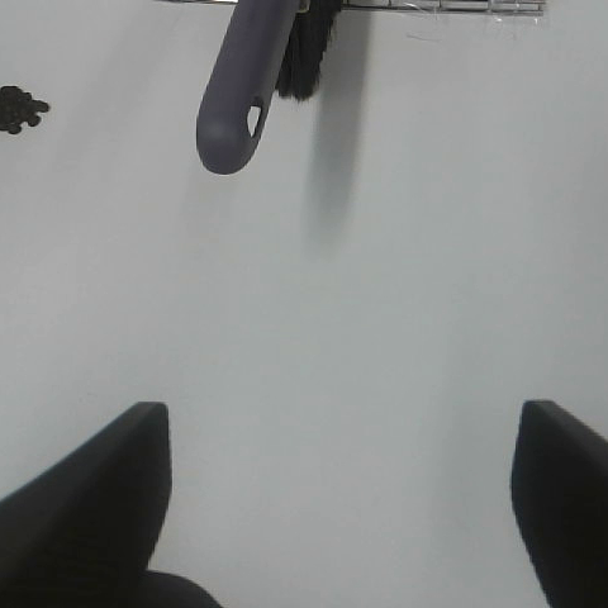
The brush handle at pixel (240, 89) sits 224 millimetres from the gripper's fingertips.
